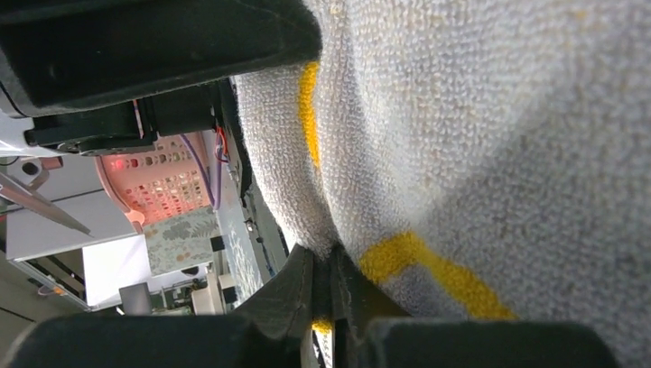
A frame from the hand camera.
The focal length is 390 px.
Q: Where along the depth axis is the spot at (120, 263), counting from the camera?
A) 144.9 centimeters
B) 271.4 centimeters
A: B
Q: From where this photo was taken, how far away is the spot at (264, 252)?
A) 34.4 centimeters
B) 14.2 centimeters
C) 22.1 centimeters
D) 53.5 centimeters
A: A
Q: how far away is the spot at (45, 274) from the camera in this shot
A) 108.9 centimeters
B) 349.4 centimeters
C) 195.1 centimeters
D) 625.6 centimeters
A: B
